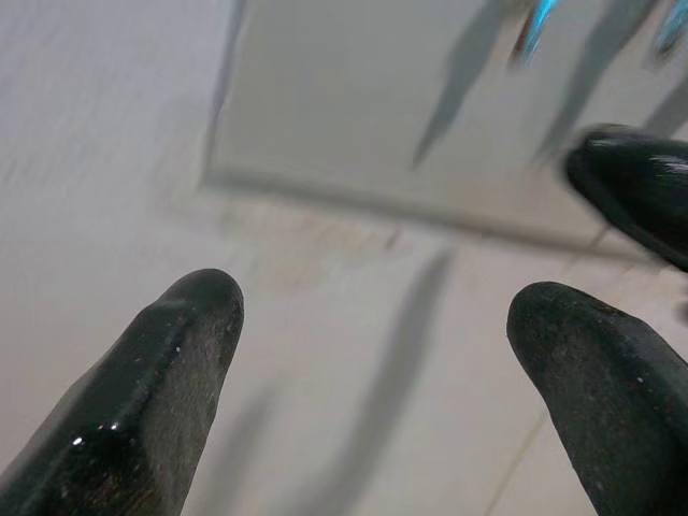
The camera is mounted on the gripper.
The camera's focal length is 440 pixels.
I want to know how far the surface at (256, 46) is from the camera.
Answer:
0.168 m
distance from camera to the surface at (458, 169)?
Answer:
0.217 m
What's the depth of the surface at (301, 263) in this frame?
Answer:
0.222 m
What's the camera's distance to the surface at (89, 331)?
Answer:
0.208 m
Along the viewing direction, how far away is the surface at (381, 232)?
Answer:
0.225 m
